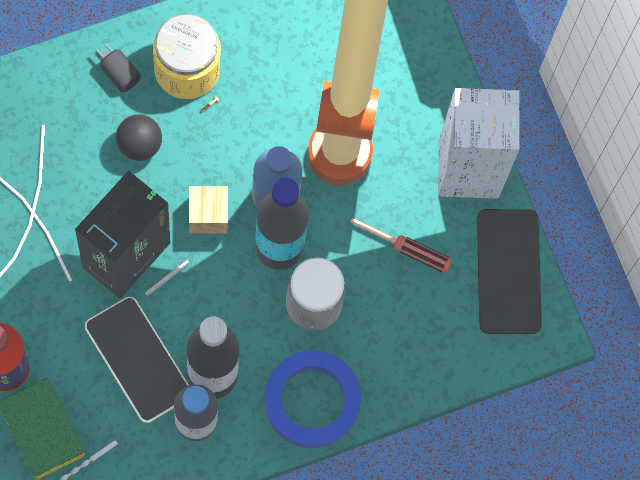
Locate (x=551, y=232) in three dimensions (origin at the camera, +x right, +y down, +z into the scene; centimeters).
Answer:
(38.0, -1.2, 372.9)

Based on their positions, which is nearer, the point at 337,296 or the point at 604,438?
the point at 337,296

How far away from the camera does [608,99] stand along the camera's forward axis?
136.68 inches

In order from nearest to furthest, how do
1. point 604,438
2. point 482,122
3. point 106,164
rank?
1. point 482,122
2. point 106,164
3. point 604,438

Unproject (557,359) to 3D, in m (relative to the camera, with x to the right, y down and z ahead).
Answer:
(0.287, 0.145, 2.749)

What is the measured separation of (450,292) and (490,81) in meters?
1.089

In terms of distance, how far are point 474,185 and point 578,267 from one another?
1000 mm

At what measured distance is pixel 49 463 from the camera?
8.721 ft

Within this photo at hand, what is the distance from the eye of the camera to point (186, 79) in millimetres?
2743

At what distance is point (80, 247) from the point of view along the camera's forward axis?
8.705 feet

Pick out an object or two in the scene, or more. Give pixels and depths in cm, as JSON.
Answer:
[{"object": "phone", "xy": [136, 358], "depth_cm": 271.6}, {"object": "bottle", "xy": [195, 412], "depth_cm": 258.6}]

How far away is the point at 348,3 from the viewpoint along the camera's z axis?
2453mm

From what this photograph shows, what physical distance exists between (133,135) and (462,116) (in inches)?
16.08

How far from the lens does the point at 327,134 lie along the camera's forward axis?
269.2cm

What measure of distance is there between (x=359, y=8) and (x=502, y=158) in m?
0.306

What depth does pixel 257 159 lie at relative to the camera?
2.682 meters

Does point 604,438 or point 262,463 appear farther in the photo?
point 604,438

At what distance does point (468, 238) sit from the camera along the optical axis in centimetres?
278.5
